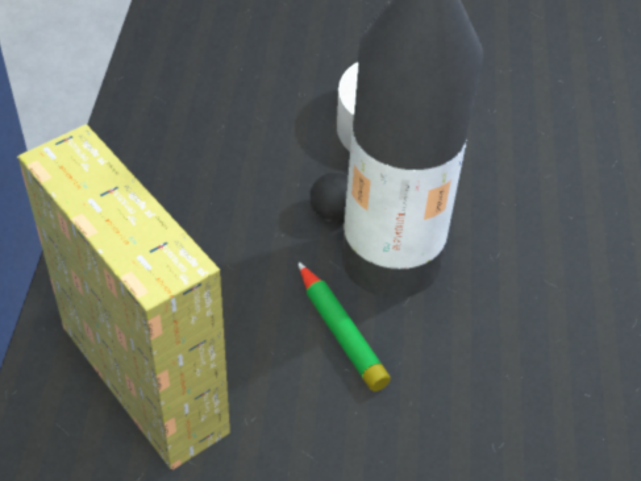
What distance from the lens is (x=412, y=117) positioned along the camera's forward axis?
0.718 metres

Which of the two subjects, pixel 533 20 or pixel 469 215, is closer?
pixel 469 215

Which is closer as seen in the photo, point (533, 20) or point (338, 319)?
point (338, 319)

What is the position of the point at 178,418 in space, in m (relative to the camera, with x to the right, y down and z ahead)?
(-0.101, 0.126, 0.715)

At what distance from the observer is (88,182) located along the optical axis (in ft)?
2.210

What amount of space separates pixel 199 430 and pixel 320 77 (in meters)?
0.450

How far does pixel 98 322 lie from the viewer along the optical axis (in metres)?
0.726

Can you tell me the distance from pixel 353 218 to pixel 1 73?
2.650 ft

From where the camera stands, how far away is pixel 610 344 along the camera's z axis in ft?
2.792

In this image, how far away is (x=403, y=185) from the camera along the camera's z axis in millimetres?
770

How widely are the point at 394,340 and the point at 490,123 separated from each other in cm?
28.9

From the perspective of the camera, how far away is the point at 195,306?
638mm

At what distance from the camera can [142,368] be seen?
682 millimetres

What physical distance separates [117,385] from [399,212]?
0.255 meters

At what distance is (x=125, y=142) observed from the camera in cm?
98.7

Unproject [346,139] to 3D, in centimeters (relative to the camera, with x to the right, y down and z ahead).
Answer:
(2.5, -9.8, 98.4)

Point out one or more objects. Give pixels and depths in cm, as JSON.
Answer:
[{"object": "bottle", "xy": [410, 128], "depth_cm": 72.6}, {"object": "ball", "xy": [329, 197], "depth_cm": 89.6}, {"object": "box", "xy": [132, 293], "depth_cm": 61.5}, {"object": "marker", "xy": [345, 331], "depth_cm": 82.7}]
